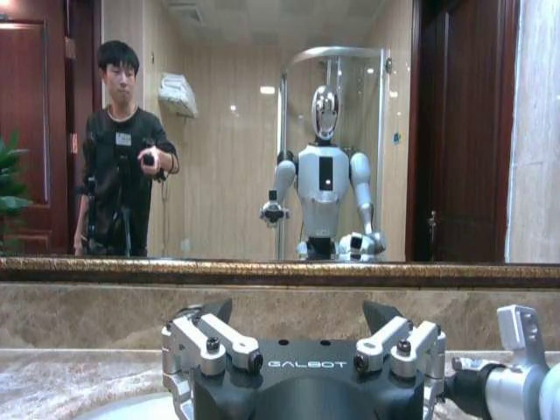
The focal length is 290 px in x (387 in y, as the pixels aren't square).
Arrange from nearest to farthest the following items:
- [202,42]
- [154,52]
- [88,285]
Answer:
[88,285] → [154,52] → [202,42]

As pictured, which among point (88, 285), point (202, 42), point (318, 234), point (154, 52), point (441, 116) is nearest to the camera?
point (88, 285)

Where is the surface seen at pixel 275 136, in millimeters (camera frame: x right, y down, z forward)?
(-102, -629, 3053)

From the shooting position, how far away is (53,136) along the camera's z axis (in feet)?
6.132

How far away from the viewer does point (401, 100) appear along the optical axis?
87.33 inches

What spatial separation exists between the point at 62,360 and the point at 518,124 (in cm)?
115.4

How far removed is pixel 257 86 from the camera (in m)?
3.057

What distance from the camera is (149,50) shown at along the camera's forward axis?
2148 mm

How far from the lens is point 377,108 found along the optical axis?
245.6 cm

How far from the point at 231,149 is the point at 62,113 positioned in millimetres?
1481

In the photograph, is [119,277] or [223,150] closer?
[119,277]

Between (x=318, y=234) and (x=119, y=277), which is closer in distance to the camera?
(x=119, y=277)

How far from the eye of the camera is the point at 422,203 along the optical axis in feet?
6.105

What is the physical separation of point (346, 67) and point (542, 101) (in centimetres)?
186.1

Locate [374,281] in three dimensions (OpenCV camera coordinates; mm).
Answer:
(186, 105, 590)

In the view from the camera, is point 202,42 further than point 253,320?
Yes

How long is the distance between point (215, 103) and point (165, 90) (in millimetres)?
723

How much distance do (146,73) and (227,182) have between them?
3.683 ft

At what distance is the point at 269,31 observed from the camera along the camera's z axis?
2835 millimetres

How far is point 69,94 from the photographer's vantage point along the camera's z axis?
6.230 ft

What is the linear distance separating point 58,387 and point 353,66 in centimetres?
251.6

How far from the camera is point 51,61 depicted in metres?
1.869

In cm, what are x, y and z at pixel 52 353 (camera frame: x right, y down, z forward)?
(-41.2, 18.6, 50.0)
